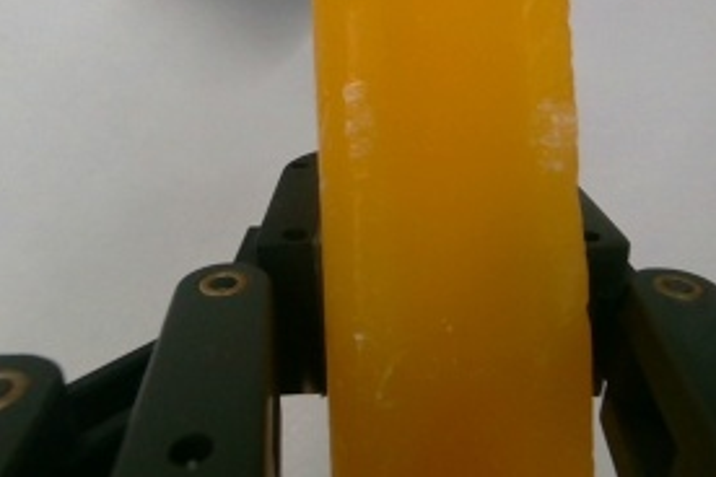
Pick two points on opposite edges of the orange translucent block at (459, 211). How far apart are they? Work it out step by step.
Physical size ≈ 3.4 cm
Edges: (323, 218), (577, 206)
Size in the image = √((577 − 323)² + (218 − 206)²) = 254 px
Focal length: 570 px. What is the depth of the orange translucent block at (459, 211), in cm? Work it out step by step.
Distance = focal length × physical size ÷ size in the image = 570 × 3.4 ÷ 254 = 7.6 cm
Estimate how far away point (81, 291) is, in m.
0.204
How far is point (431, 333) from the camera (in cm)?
7.3
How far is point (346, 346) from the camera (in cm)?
7.5
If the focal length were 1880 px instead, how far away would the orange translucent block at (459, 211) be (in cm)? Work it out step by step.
Distance = focal length × physical size ÷ size in the image = 1880 × 3.4 ÷ 254 = 25.2 cm
